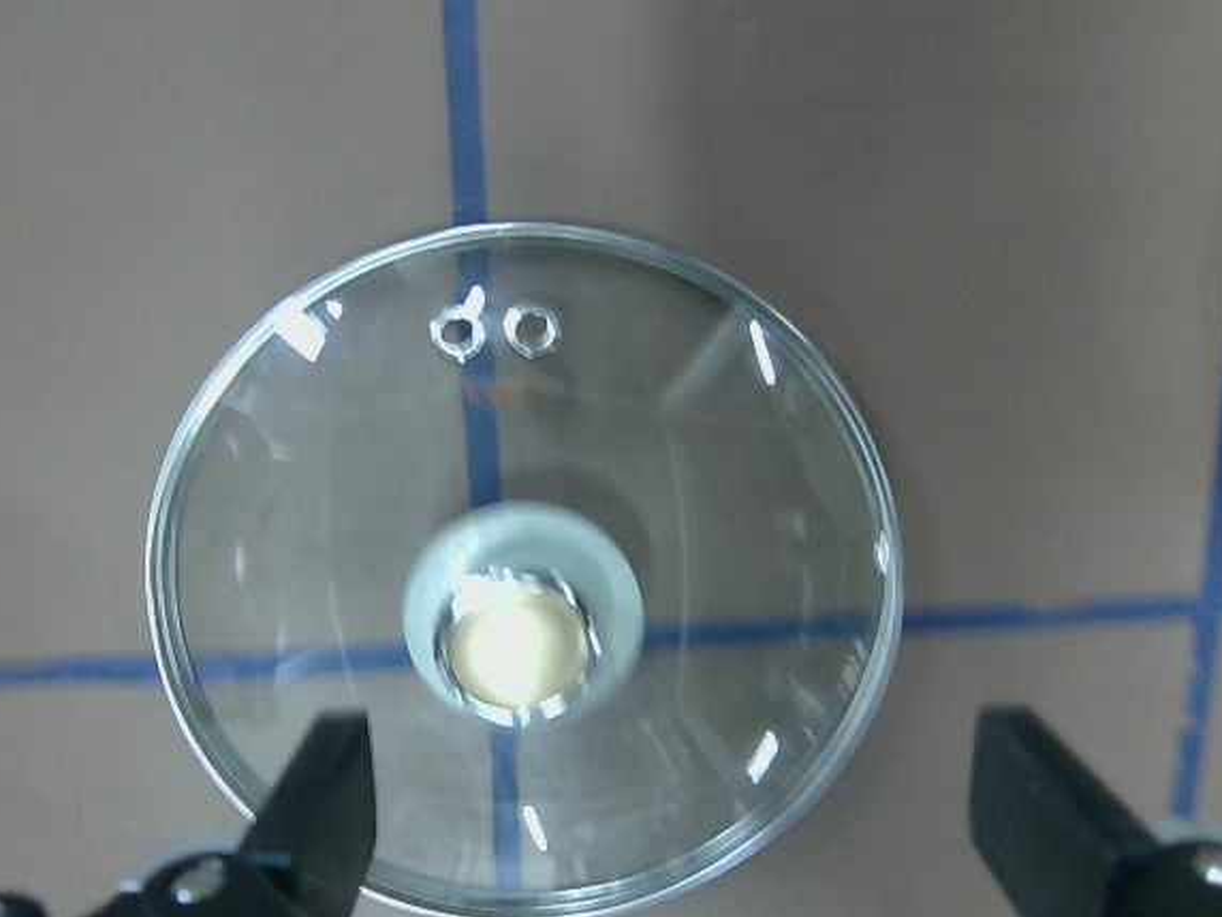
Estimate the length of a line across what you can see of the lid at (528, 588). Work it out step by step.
Actual span ~ 21.8 cm
Edge pixels: (396, 245), (649, 903)
Span in pixels = sqrt((649 - 396)**2 + (903 - 245)**2) = 705 px
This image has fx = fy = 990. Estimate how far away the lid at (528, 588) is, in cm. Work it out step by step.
Distance = focal length * actual span / span in pixels = 990 * 21.8 / 705 = 30.6 cm
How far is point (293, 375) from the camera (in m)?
0.291
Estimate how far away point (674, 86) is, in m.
0.282
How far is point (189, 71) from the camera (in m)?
0.279
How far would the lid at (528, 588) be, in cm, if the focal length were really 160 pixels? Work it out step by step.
Distance = focal length * actual span / span in pixels = 160 * 21.8 / 705 = 4.9 cm
